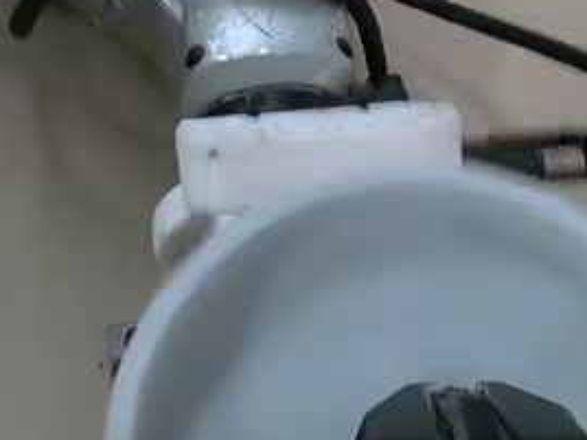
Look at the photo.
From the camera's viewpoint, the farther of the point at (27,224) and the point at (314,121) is the point at (27,224).
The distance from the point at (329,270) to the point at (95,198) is 6.6 inches.
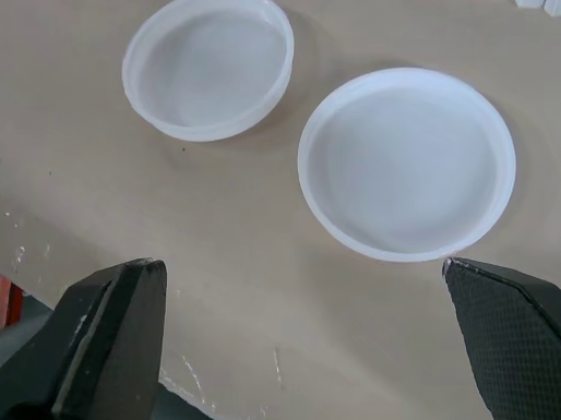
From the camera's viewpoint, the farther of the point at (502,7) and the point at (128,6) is the point at (128,6).
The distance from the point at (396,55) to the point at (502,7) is 1.6 inches.
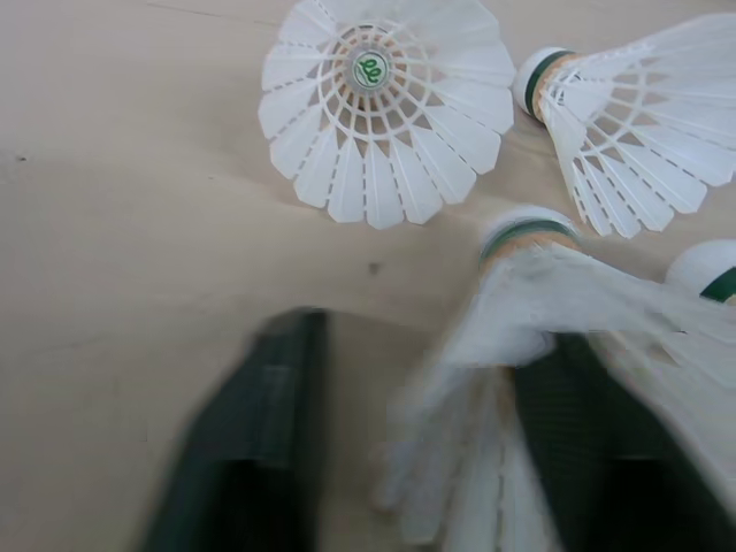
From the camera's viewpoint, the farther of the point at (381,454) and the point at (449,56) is the point at (449,56).
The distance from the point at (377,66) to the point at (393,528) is 4.6 inches.
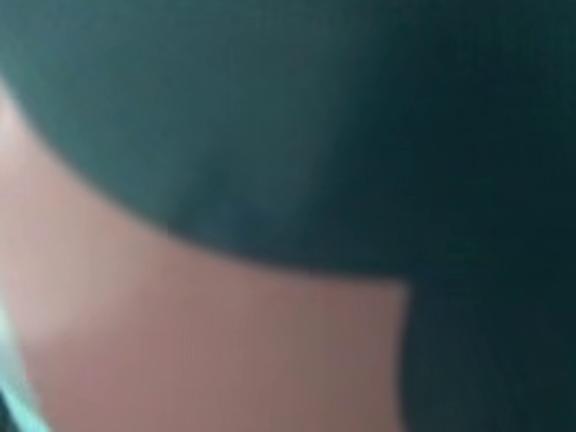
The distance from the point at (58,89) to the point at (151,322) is 0.7 inches.
